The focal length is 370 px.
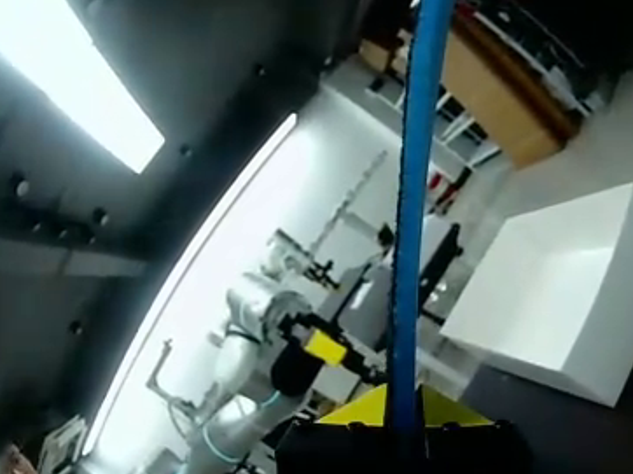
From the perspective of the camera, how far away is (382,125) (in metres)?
4.942

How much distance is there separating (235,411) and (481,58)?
3.223 meters

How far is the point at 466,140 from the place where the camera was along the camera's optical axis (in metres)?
4.620

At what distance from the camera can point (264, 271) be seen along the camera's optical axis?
167.3 centimetres

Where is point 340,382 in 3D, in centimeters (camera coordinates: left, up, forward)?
(-20.2, -152.6, 371.6)

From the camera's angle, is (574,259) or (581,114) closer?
(574,259)

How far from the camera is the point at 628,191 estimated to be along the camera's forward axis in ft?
1.274

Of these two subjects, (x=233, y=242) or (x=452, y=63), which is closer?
(x=452, y=63)

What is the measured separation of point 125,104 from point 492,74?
2819mm

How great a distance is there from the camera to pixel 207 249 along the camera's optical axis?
489.2cm

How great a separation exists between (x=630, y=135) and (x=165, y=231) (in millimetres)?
5260

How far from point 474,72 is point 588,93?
1.058m

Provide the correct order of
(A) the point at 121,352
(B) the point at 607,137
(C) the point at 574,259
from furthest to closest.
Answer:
(A) the point at 121,352
(B) the point at 607,137
(C) the point at 574,259

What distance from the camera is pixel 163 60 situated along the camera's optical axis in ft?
9.919

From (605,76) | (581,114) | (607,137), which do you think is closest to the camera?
(607,137)

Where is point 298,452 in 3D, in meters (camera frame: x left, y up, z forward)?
(0.007, -0.048, 0.075)

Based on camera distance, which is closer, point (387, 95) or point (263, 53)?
point (263, 53)

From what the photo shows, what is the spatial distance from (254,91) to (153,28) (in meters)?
2.487

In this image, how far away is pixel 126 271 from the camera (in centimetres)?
429.9

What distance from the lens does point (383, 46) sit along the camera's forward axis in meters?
4.310

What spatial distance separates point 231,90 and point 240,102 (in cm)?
33.7

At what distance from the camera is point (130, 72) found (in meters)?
2.728

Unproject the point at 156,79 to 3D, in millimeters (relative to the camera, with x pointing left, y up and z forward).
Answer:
(1632, 1496, 3153)
